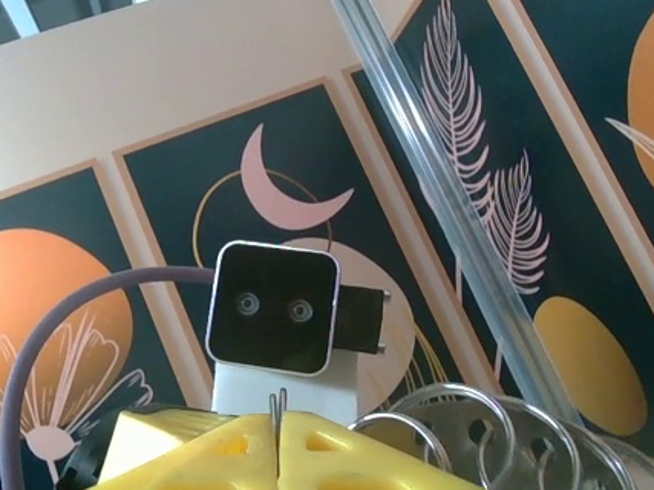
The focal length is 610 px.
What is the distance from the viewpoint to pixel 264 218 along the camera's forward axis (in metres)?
0.824

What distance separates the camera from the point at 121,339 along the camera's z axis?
0.753m

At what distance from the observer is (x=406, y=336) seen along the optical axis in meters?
0.840

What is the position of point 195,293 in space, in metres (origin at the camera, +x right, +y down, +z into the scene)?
(-0.173, 0.063, 0.785)

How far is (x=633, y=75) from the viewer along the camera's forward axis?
0.541m

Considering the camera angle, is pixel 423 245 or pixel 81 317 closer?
pixel 81 317

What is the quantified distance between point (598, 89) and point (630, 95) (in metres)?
0.034

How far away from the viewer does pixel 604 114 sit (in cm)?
58.7

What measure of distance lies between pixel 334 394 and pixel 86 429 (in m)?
0.624

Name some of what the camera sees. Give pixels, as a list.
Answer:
- thin wire (276,409)

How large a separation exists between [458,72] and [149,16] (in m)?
0.435

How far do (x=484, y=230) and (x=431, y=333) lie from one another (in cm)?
15.9

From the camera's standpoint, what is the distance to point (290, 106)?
85.9 cm

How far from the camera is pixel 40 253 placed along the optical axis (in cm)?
74.5

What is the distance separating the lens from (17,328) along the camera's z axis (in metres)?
0.724

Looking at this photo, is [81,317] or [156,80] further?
[156,80]

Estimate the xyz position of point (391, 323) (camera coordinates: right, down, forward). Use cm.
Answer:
(8.5, 10.6, 83.9)

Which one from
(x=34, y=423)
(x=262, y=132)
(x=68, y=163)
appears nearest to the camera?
(x=34, y=423)
